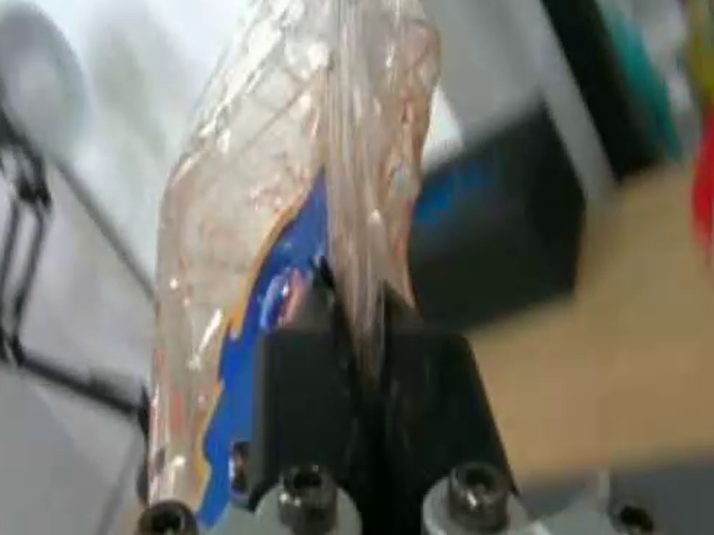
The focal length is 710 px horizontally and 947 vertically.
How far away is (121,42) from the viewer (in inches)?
33.45

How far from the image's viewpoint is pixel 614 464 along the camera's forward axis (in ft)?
1.68

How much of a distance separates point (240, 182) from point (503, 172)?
1.725 feet

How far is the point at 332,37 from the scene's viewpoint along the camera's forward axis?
0.506 ft

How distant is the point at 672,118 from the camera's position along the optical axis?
0.96 m

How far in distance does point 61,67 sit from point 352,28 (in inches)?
26.87

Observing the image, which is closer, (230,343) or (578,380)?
(230,343)

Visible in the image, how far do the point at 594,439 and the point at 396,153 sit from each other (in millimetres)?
444

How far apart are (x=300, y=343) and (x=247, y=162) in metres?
0.06

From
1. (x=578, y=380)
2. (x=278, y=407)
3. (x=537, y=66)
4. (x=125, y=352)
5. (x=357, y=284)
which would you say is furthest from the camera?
(x=125, y=352)

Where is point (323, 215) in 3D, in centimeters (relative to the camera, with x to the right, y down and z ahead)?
(-0.7, -0.8, 14.2)

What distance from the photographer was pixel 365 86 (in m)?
0.14

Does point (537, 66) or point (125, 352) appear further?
point (125, 352)

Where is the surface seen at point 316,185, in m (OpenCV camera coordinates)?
(-0.009, -0.013, 0.148)

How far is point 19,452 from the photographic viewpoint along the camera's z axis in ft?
4.04

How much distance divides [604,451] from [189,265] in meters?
0.43

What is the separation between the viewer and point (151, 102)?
88.4 cm

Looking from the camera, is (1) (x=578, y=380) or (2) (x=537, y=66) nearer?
(1) (x=578, y=380)

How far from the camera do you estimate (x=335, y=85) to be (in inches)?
5.82

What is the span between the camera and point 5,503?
1.18 metres

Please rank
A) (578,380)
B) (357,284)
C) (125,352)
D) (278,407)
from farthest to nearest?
(125,352) → (578,380) → (357,284) → (278,407)

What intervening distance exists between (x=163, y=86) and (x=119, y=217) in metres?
0.23

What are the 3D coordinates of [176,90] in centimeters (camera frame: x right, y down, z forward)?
(-22.2, -16.2, 85.9)
